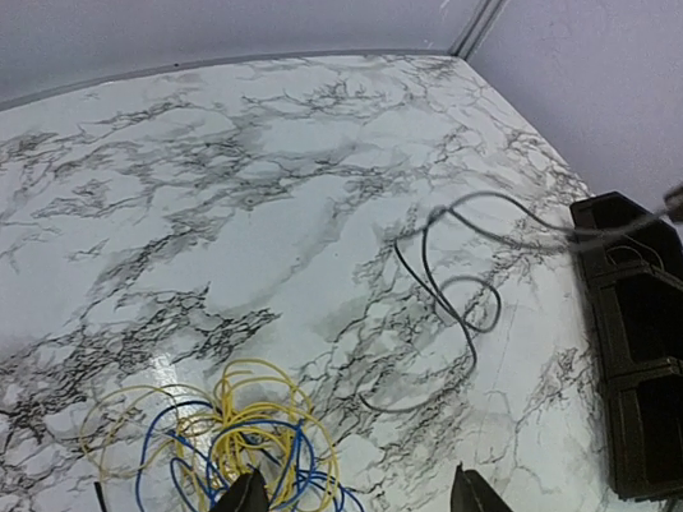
Q: Which is further off, the spot at (638, 129) or the spot at (605, 469)?
A: The spot at (638, 129).
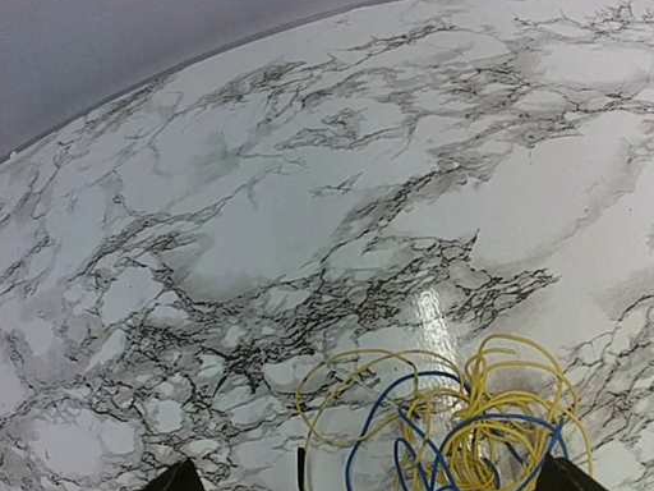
Q: Which is further off, the spot at (630, 330) or the spot at (594, 17)?
A: The spot at (594, 17).
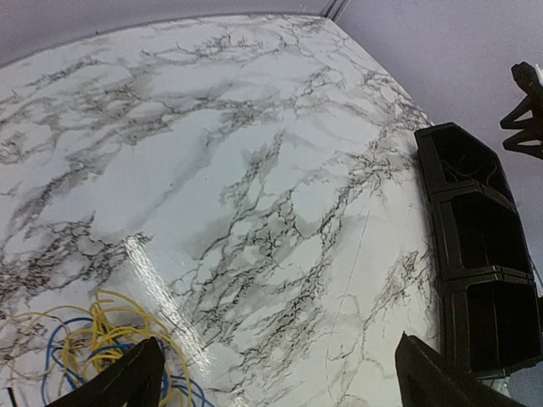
Q: Which is further off, the spot at (440, 315) or the spot at (170, 216)?
A: The spot at (440, 315).
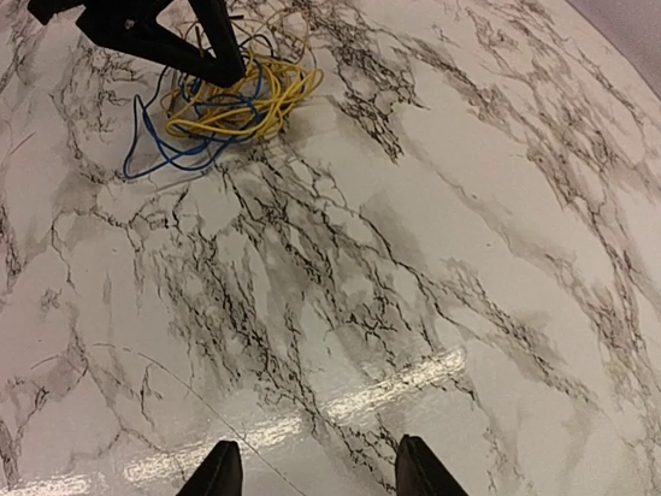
Q: Which is further off, the spot at (598, 204) or the spot at (62, 287)?
A: The spot at (598, 204).
